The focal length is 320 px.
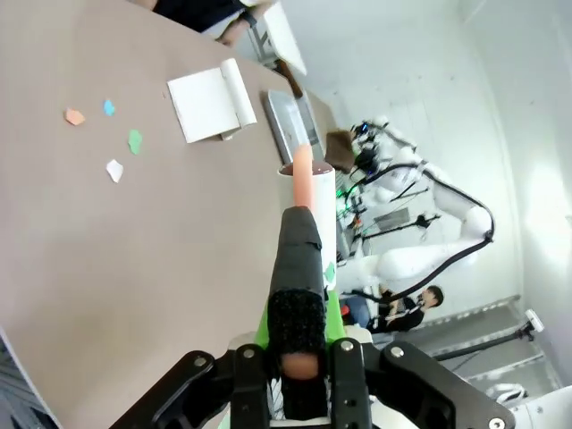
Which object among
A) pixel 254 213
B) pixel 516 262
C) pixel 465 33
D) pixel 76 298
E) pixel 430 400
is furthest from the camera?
pixel 516 262

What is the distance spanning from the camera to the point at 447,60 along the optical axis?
3405 mm

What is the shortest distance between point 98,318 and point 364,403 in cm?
25.8

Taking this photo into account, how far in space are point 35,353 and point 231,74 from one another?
0.439 metres

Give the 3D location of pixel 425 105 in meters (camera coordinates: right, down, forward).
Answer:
(1.700, -1.596, 3.664)

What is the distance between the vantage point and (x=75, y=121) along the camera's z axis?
0.852 ft

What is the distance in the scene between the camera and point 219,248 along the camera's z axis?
471 millimetres

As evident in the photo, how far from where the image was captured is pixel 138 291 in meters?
0.302

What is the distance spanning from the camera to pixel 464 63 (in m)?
3.330

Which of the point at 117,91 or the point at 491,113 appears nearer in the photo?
the point at 117,91

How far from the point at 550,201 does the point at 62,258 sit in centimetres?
350.3

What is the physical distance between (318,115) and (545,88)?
2.096 metres

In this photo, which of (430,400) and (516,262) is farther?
(516,262)

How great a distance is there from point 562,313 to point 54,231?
3654 mm

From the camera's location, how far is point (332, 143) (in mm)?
1064

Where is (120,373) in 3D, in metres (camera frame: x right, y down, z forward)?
(-0.159, 0.131, 0.249)

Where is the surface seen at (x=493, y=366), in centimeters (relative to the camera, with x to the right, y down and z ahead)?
(224.4, 151.1, 289.0)

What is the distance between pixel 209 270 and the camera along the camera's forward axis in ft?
1.428

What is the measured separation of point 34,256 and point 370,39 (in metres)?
4.474

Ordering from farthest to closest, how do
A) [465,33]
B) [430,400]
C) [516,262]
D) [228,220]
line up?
1. [516,262]
2. [465,33]
3. [228,220]
4. [430,400]

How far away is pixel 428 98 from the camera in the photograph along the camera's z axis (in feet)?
11.903

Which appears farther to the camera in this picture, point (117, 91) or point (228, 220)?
point (228, 220)

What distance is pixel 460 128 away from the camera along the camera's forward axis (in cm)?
355.9
